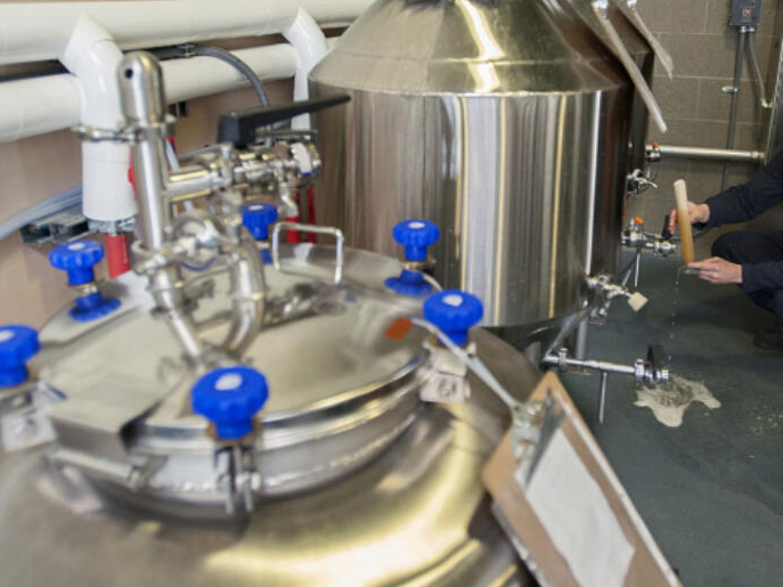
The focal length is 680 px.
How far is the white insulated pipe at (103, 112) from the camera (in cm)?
94.9
